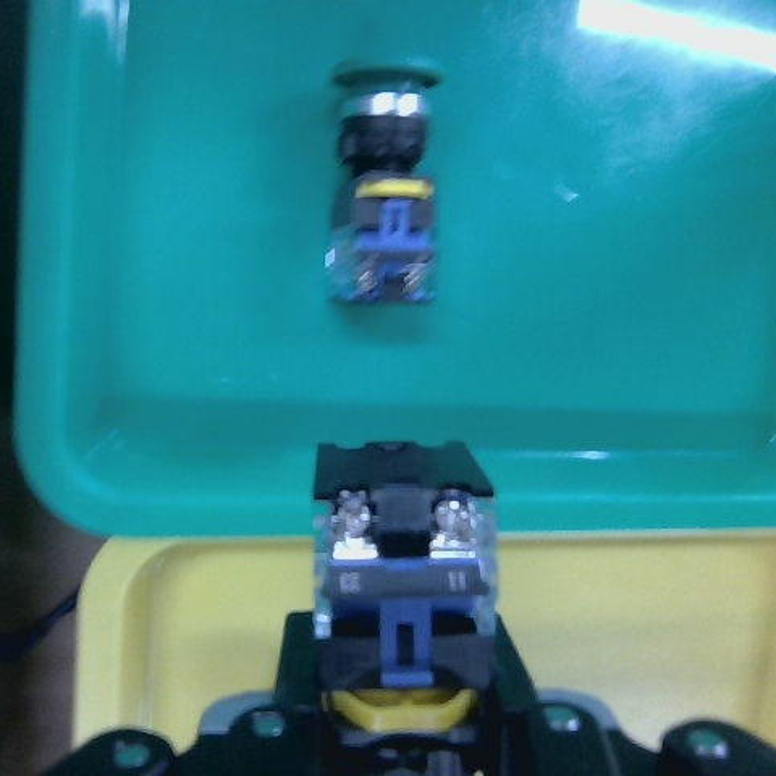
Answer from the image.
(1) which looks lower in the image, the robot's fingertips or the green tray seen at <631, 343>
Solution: In the image, the robot's fingertips appear lower than the green tray seen at <631, 343>.
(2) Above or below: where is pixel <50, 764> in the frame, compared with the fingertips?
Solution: In the frame, pixel <50, 764> is below the fingertips.
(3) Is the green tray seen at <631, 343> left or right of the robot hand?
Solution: For the green tray seen at <631, 343>, it's right.
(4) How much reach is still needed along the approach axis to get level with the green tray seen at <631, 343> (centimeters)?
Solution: About 14.9 cm along the axis.
